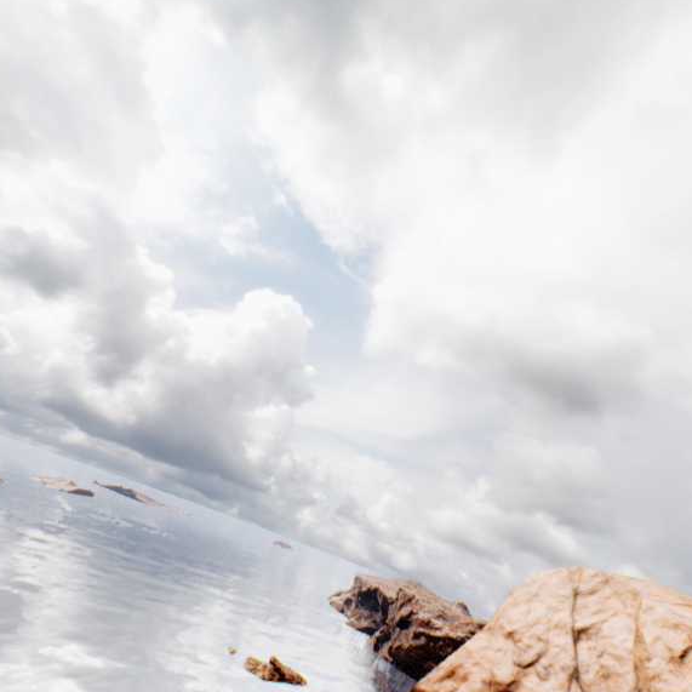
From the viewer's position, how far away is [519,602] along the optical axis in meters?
42.2

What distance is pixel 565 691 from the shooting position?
32083 mm

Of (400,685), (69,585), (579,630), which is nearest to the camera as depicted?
(579,630)

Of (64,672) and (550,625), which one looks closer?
(550,625)

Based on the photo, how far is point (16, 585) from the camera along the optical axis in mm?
57632

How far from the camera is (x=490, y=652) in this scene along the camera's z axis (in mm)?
39549

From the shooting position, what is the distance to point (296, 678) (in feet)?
198

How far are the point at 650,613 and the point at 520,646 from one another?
47.1 ft

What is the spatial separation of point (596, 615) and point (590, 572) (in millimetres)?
5645

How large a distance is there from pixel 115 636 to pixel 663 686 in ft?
207

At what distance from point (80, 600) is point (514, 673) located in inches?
2542

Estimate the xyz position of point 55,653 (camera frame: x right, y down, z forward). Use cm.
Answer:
(-3400, 3613, 4375)

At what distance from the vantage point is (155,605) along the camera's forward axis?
70.9m

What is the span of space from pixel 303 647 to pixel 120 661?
4255 cm

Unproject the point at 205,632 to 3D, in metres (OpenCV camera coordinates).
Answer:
(-24.99, 50.93, 66.95)

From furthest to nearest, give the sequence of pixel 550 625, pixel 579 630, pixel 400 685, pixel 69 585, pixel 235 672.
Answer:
pixel 400 685
pixel 69 585
pixel 235 672
pixel 550 625
pixel 579 630

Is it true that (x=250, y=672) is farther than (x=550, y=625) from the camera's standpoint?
Yes

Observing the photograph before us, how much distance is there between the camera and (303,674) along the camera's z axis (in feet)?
211

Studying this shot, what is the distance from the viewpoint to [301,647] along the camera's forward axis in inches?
3042

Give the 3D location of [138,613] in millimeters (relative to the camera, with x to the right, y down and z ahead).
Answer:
(-35302, 45801, 64110)

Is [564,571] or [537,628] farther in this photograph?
[564,571]

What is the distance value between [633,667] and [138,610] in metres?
72.0

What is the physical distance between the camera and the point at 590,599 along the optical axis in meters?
37.6
